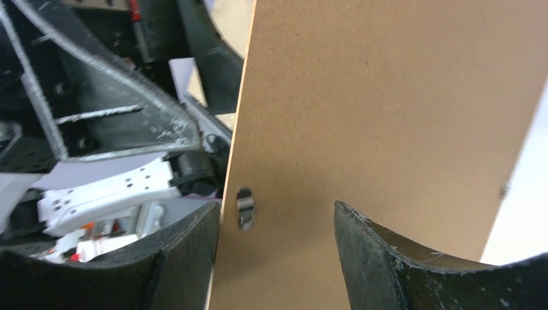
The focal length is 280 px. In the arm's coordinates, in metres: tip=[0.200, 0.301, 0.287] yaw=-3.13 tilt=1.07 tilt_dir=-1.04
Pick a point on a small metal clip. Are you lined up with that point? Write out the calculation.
Small metal clip: at (244, 197)
Spot straight below the gripper: (286, 207)
Gap right in the picture: about -0.003 m
Gap up in the picture: about 0.007 m
Picture right, in the arm's axes = (cos(yaw), sin(yaw)) = (cos(-3.13), sin(-3.13)) = (-1.000, -0.012)
Picture up, in the arm's axes = (-sin(yaw), cos(yaw)) = (0.012, -1.000)
Move = gap right * picture right + gap up * picture up = -0.003 * (-1.000, -0.012) + 0.007 * (0.012, -1.000) = (0.003, -0.007) m
Target = tip + move = (0.200, 0.301) + (0.003, -0.007) = (0.203, 0.294) m
Length of the move = sqrt(0.003^2 + (-0.007)^2) = 0.008 m
Lined up (within 0.02 m)? 0.008 < 0.02, so yes
